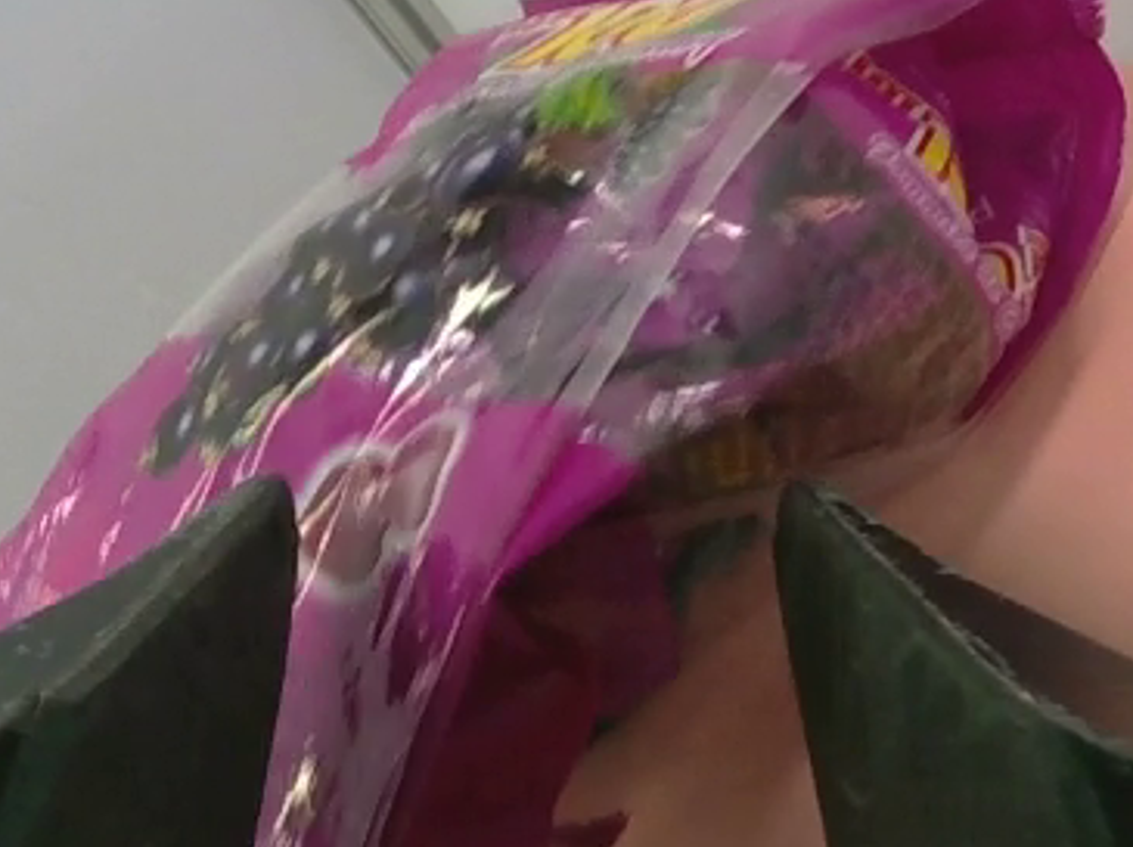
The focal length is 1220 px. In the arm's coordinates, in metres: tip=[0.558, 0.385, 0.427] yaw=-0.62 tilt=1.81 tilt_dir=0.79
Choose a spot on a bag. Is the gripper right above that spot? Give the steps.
Bag: at (690, 237)
Spot straight below the gripper: (525, 503)
Gap right in the image: about 0.034 m
Gap up in the image: about 0.004 m
Image right, in the arm's axes = (cos(yaw), sin(yaw)) = (cos(-0.62), sin(-0.62)) = (0.814, -0.581)
Image up, in the arm's axes = (-sin(yaw), cos(yaw)) = (0.581, 0.814)
Move = gap right * image right + gap up * image up = 0.034 * (0.814, -0.581) + 0.004 * (0.581, 0.814) = (0.030, -0.016) m
Goal = tip + move = (0.558, 0.385) + (0.030, -0.016) = (0.588, 0.369) m
Length of the move = sqrt(0.030^2 + (-0.016)^2) = 0.034 m
Lined up (within 0.02 m)? 0.034 >= 0.02, so no
